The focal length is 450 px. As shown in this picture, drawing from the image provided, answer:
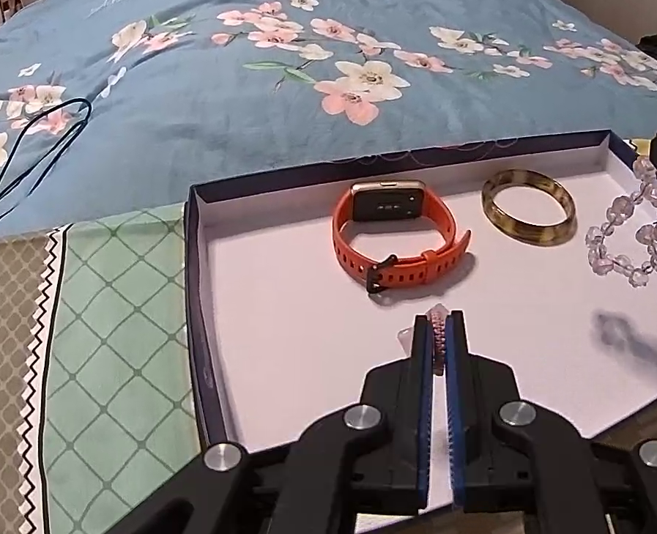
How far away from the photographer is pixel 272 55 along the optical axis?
0.515 metres

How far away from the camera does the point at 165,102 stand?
0.454 meters

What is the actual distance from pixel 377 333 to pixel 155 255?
0.440 ft

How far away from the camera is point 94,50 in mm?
679

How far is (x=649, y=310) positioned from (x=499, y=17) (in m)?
0.872

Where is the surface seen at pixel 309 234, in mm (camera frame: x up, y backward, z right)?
(18, -254, -11)

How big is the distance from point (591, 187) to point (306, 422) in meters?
0.254

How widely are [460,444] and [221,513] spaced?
4.4 centimetres

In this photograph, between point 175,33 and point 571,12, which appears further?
point 571,12

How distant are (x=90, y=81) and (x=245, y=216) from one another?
1.835 ft

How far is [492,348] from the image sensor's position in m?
0.203

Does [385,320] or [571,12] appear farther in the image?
[571,12]

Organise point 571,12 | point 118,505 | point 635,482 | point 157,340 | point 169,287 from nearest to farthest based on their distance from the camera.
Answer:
1. point 635,482
2. point 118,505
3. point 157,340
4. point 169,287
5. point 571,12

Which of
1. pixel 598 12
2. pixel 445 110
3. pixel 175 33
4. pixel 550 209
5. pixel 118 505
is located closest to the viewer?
pixel 118 505

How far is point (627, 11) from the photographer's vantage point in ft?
5.190

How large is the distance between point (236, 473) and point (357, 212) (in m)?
0.195

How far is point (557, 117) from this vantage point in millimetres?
488

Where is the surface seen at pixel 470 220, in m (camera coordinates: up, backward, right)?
(0.027, -0.260, 0.085)

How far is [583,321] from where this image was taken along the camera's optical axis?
0.208 metres

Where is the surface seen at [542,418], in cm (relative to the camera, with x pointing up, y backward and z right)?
(-3.0, -7.4, 3.8)

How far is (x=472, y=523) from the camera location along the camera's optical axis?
0.492 ft

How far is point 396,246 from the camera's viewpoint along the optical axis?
0.810ft

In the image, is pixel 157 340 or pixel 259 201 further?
pixel 259 201
